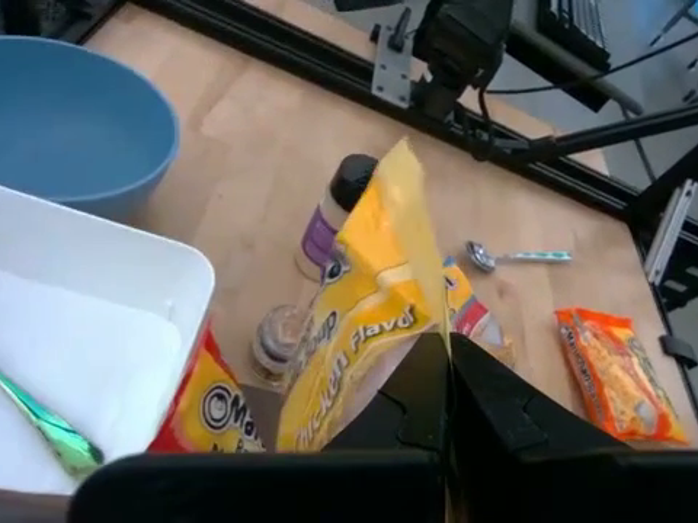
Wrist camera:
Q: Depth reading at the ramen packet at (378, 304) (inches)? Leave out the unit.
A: 4.9
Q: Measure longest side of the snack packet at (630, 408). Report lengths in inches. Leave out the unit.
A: 5.5
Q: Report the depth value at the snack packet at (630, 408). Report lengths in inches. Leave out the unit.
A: 16.9
